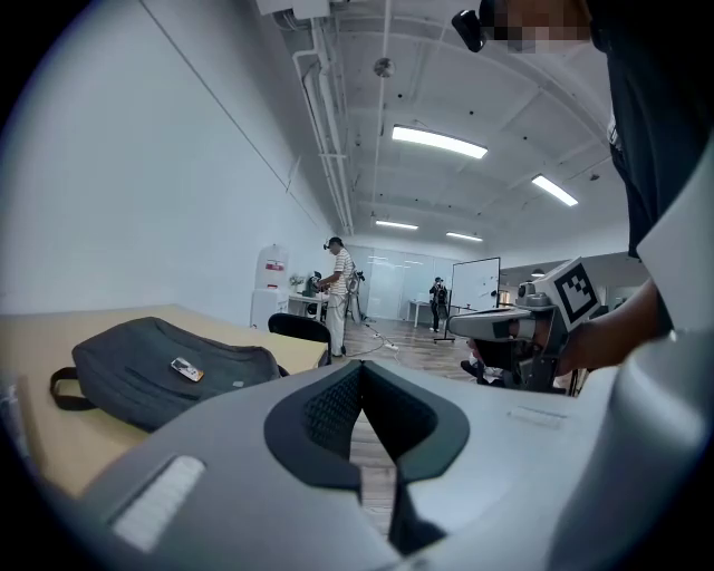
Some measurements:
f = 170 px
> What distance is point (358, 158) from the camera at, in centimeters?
about 280.1cm
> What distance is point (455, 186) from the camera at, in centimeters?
about 306.7cm
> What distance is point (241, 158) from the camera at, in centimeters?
about 97.0cm
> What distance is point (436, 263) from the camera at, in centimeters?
about 436.9cm
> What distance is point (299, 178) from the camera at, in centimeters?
about 200.0cm
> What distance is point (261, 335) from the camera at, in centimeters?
about 63.3cm
